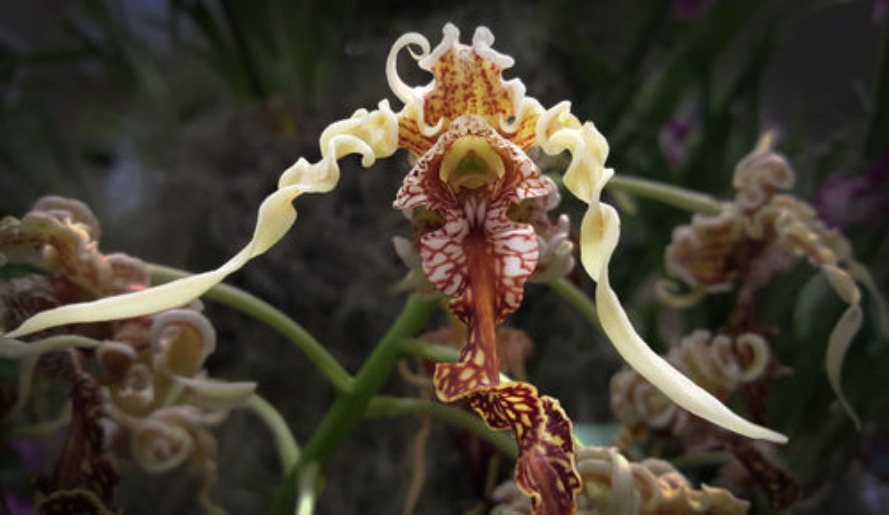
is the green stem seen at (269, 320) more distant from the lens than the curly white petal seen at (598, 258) Yes.
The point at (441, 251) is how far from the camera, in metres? About 0.219m from the camera.
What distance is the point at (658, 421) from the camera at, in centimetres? The camera is 27.3cm from the point at (658, 421).
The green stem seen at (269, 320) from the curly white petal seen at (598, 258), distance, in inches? approx 3.2in
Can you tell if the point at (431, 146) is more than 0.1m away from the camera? Yes.
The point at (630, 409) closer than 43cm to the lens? Yes.
